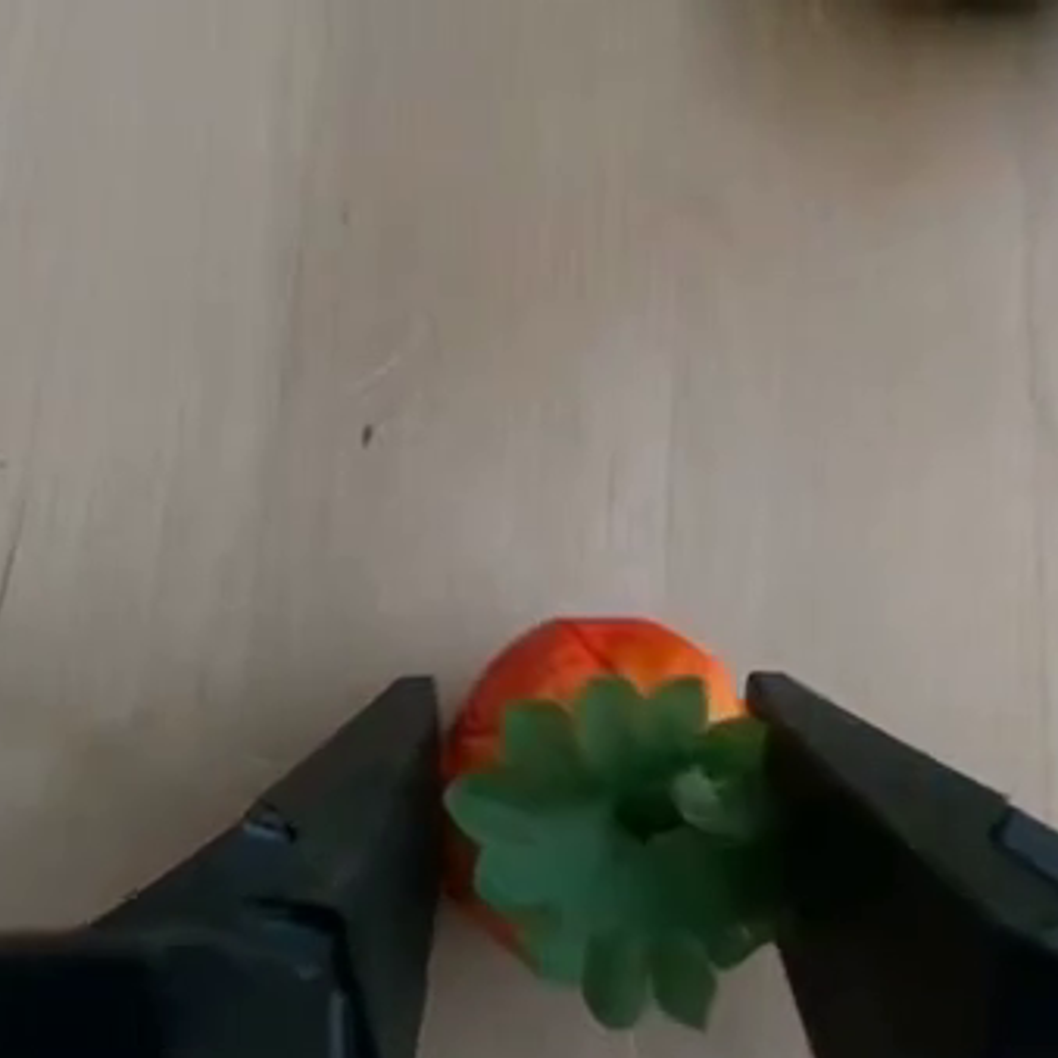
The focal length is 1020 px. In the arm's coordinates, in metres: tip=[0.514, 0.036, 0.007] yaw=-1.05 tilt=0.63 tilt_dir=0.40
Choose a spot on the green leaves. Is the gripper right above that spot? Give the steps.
Green leaves: at (741, 791)
Where the gripper would land: (577, 736)
Gap right in the image ≈ 0.010 m
Gap up in the image ≈ -0.007 m
Image right, in the arm's axes = (cos(yaw), sin(yaw)) = (cos(-1.05), sin(-1.05)) = (0.498, -0.867)
Image up, in the arm's axes = (-sin(yaw), cos(yaw)) = (0.867, 0.498)
Move = gap right · image right + gap up · image up = 0.010 · (0.498, -0.867) + (-0.007) · (0.867, 0.498) = (-0.001, -0.012) m
Goal = tip + move = (0.514, 0.036) + (-0.001, -0.012) = (0.513, 0.024) m
Distance to move = √((-0.001)² + (-0.012)²) = 0.012 m
Lined up (within 0.02 m)? 0.012 < 0.02, so yes
